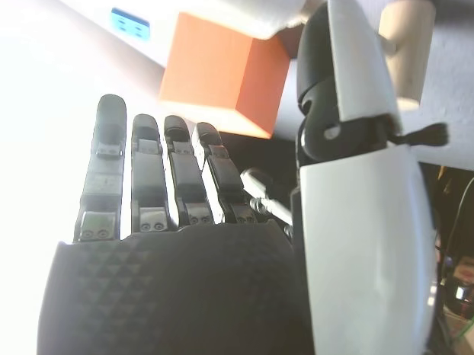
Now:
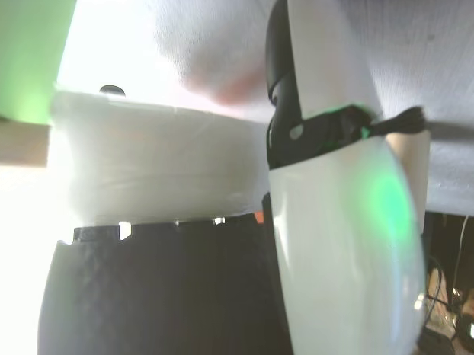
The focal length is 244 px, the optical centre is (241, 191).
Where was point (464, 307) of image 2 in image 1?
[454, 272]
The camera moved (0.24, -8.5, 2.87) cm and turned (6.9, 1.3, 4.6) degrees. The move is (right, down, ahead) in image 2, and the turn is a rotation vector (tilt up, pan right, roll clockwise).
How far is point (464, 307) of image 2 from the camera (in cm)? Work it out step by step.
In image 1: (454, 272)
Lens distortion: too large to triangulate
Depth ≈ 90.0 cm
